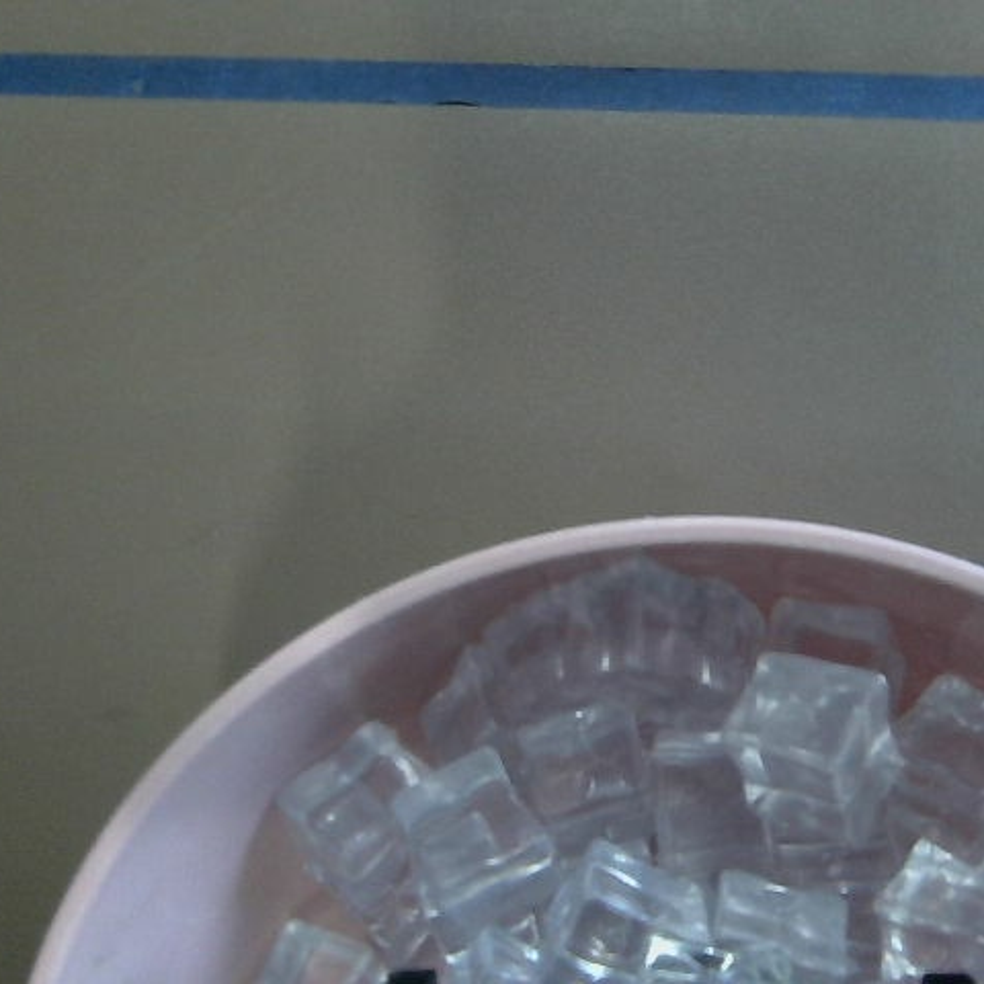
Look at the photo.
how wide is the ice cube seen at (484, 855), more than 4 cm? No.
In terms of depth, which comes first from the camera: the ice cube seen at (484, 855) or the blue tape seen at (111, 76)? The ice cube.
